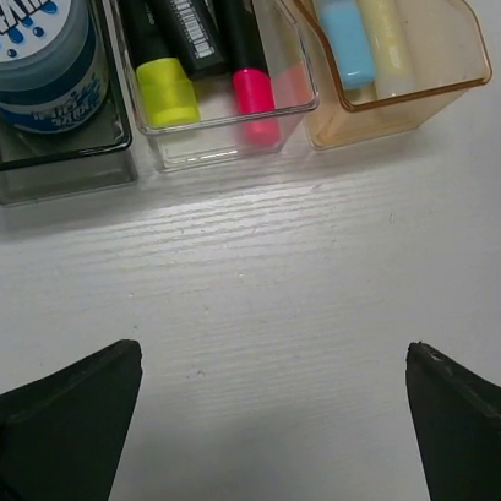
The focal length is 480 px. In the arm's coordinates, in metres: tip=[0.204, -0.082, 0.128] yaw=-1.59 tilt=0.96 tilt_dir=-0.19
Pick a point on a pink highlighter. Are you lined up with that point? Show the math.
Pink highlighter: at (239, 30)
Going straight down, the gripper lands at: (229, 339)
Offset right in the image ≈ 0.000 m
Offset up in the image ≈ 0.161 m
Image right, in the arm's axes = (cos(yaw), sin(yaw)) = (cos(-1.59), sin(-1.59)) = (-0.019, -1.000)
Image up, in the arm's axes = (-sin(yaw), cos(yaw)) = (1.000, -0.019)
Move = offset right × image right + offset up × image up = 0.000 × (-0.019, -1.000) + 0.161 × (1.000, -0.019) = (0.161, -0.003) m
Goal = tip + move = (0.204, -0.082) + (0.161, -0.003) = (0.365, -0.085) m
Distance to move = √(0.161² + (-0.003)²) = 0.161 m
Lined up (within 0.02 m)? 0.161 ≥ 0.02, so no
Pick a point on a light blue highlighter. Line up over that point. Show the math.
Light blue highlighter: at (359, 72)
Going straight down, the gripper lands at: (229, 339)
Offset right in the image ≈ 0.067 m
Offset up in the image ≈ 0.148 m
Image right, in the arm's axes = (cos(yaw), sin(yaw)) = (cos(-1.59), sin(-1.59)) = (-0.019, -1.000)
Image up, in the arm's axes = (-sin(yaw), cos(yaw)) = (1.000, -0.019)
Move = offset right × image right + offset up × image up = 0.067 × (-0.019, -1.000) + 0.148 × (1.000, -0.019) = (0.147, -0.070) m
Goal = tip + move = (0.204, -0.082) + (0.147, -0.070) = (0.351, -0.152) m
Distance to move = √(0.147² + (-0.070)²) = 0.163 m
Lined up before the move (within 0.02 m)? 0.163 ≥ 0.02, so no
